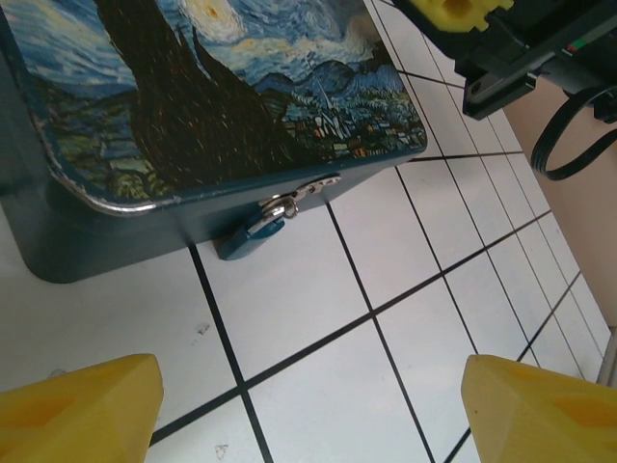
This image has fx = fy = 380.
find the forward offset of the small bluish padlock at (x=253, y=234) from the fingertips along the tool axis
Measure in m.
Around 0.078 m forward.

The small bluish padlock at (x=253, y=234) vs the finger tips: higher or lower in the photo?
In the photo, the small bluish padlock at (x=253, y=234) appears higher than the finger tips.

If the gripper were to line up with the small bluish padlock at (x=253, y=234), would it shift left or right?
Pretty sure it's left.

